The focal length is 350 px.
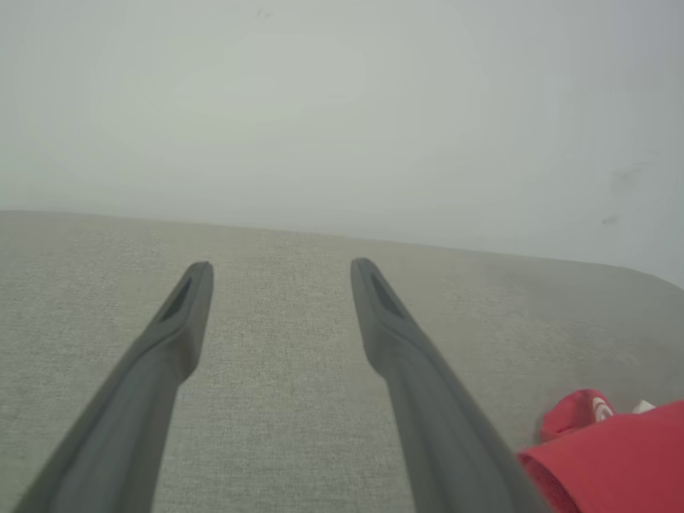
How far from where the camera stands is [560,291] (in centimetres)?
46.3

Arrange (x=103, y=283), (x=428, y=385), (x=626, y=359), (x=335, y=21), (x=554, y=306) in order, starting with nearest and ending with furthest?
(x=428, y=385)
(x=103, y=283)
(x=626, y=359)
(x=554, y=306)
(x=335, y=21)

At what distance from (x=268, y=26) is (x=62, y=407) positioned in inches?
20.42

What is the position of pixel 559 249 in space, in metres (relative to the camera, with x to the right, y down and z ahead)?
(0.463, -0.017, 0.803)

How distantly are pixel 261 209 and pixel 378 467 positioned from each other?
495 millimetres

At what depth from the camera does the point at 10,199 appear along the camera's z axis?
1.768ft

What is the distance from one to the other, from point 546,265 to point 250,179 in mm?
477

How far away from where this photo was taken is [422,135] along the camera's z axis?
614 mm

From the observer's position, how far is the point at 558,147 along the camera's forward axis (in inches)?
26.65

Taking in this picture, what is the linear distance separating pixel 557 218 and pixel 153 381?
33.31 inches

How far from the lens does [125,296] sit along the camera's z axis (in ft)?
0.937

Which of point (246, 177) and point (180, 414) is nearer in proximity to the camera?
point (180, 414)

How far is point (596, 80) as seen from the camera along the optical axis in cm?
62.5

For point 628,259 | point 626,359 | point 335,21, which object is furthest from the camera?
point 628,259

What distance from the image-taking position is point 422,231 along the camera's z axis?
2.354ft

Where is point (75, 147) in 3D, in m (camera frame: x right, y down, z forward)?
(-0.436, -0.179, 0.517)

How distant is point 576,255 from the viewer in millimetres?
823

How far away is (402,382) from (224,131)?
564 mm

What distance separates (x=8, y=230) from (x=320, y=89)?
0.456m

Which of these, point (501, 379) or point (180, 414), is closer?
point (180, 414)

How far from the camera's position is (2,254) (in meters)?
0.300

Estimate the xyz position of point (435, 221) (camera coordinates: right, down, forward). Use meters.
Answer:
(0.181, -0.069, 0.712)

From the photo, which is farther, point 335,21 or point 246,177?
point 246,177
